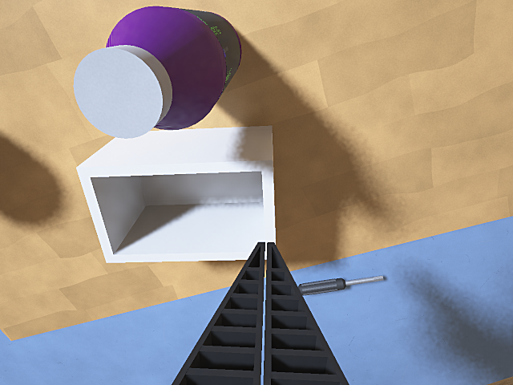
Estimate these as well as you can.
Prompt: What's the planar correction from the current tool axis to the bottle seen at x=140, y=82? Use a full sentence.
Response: Getting the TCP in line with the bottle seen at x=140, y=82 takes 42 millimeters to the left and 82 millimeters up.

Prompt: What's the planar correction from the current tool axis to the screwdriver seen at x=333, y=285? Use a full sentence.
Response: Getting the TCP in line with the screwdriver seen at x=333, y=285 takes 71 millimeters to the right and 157 millimeters down.

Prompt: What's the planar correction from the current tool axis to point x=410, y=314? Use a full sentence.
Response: Getting the TCP in line with point x=410, y=314 takes 169 millimeters to the right and 210 millimeters down.

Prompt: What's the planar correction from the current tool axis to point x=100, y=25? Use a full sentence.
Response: Getting the TCP in line with point x=100, y=25 takes 135 millimeters to the left and 94 millimeters up.

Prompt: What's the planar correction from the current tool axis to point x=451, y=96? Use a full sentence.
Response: Getting the TCP in line with point x=451, y=96 takes 152 millimeters to the right and 40 millimeters up.

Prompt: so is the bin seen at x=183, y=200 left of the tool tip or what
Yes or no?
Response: yes

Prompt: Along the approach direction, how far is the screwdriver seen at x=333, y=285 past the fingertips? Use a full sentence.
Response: Projected onto the approach axis, the distance from the fingertips to the screwdriver seen at x=333, y=285 comes to 150 millimeters.

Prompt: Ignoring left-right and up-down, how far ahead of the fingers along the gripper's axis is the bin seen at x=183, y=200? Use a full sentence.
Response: Along the tool axis, the bin seen at x=183, y=200 sits beyond the tool tip by 158 millimeters.

